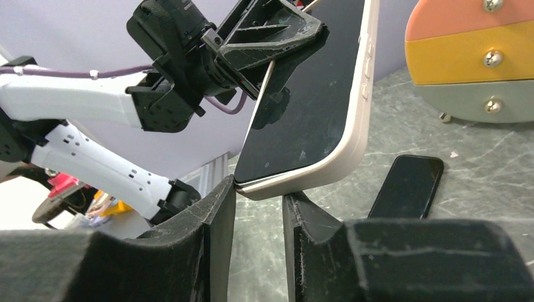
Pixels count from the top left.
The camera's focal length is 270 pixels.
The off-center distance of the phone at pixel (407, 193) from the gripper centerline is 21.3 centimetres to the right.
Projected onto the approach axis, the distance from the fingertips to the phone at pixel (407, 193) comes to 13.7 centimetres.
